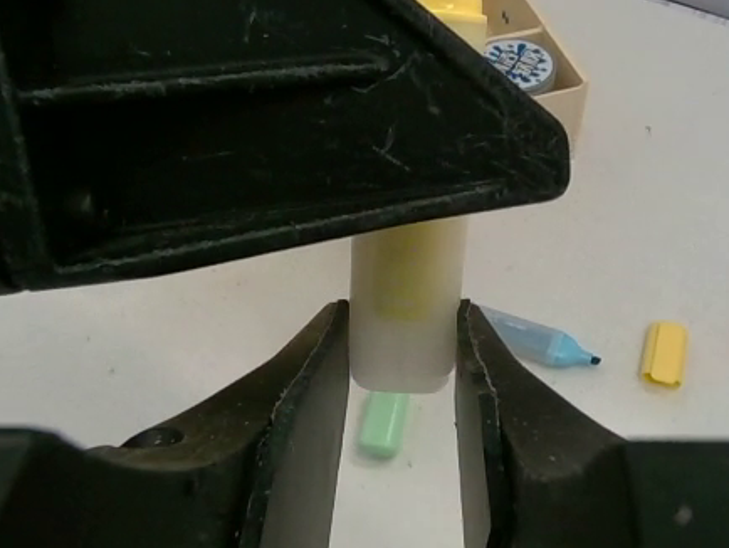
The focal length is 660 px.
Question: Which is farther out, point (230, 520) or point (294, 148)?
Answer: point (294, 148)

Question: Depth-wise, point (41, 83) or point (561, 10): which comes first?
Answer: point (41, 83)

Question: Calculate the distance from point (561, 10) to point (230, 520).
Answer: 64.8 cm

